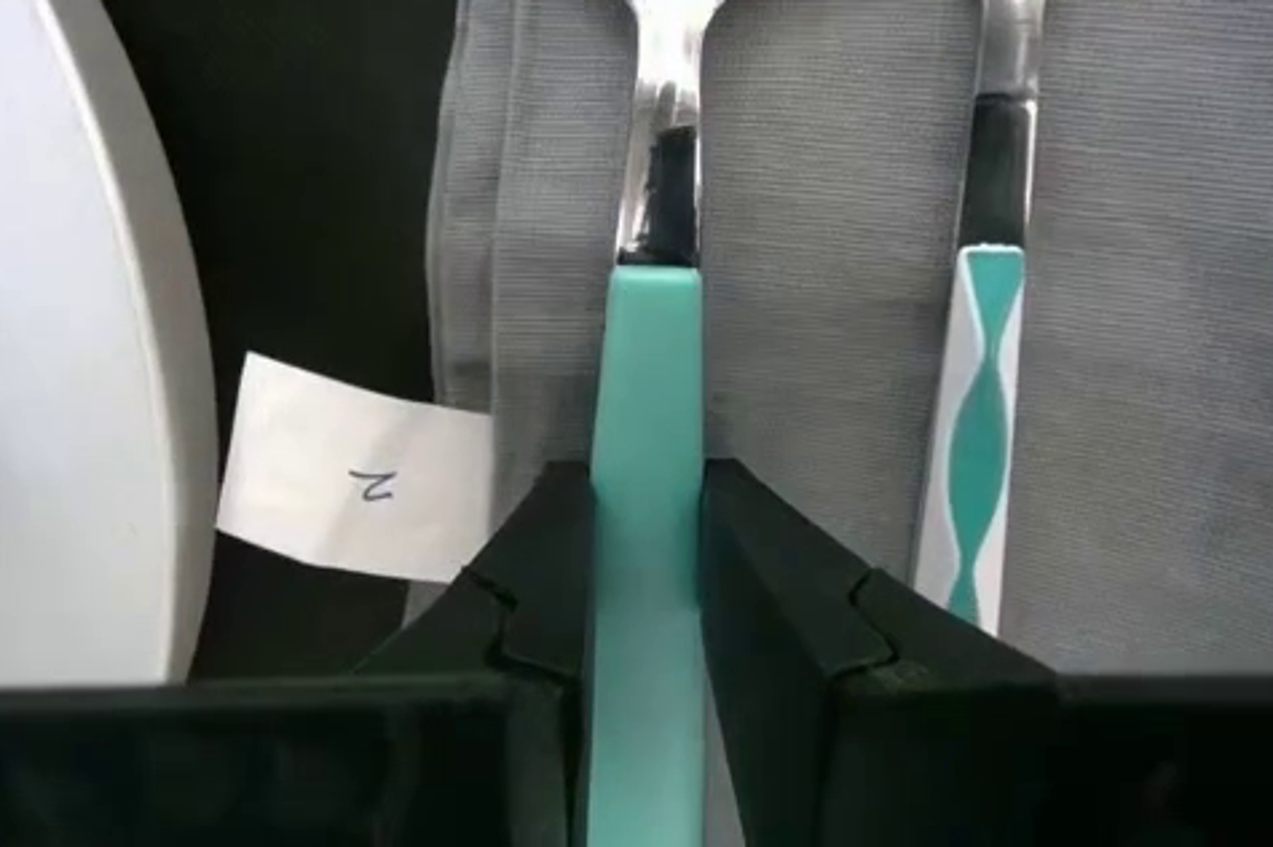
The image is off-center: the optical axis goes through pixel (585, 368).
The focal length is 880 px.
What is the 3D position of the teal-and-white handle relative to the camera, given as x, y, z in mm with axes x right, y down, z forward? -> (46, 3, 98)
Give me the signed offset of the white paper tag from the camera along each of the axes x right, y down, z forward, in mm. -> (-29, 18, 115)
